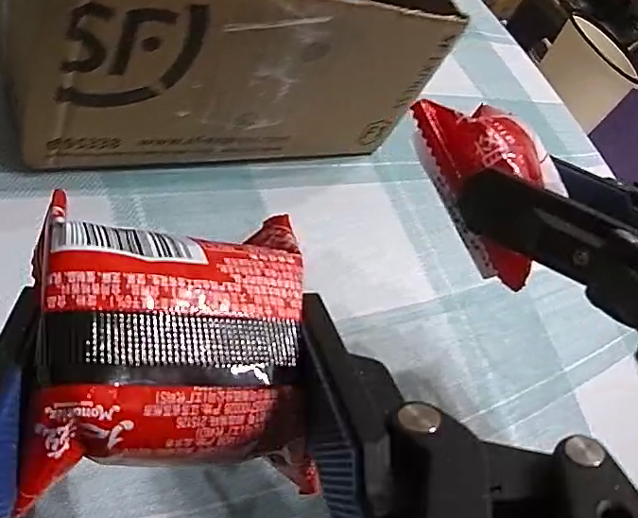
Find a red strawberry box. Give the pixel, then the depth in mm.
I can't find the red strawberry box in this picture.
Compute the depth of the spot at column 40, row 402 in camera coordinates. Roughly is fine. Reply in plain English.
86 millimetres, roughly.
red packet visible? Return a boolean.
true
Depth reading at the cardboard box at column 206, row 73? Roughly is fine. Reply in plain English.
It's roughly 247 millimetres from the lens.
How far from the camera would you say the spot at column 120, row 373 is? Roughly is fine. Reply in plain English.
Somewhere near 89 millimetres.
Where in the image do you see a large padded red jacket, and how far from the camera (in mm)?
I can't find the large padded red jacket in this picture.
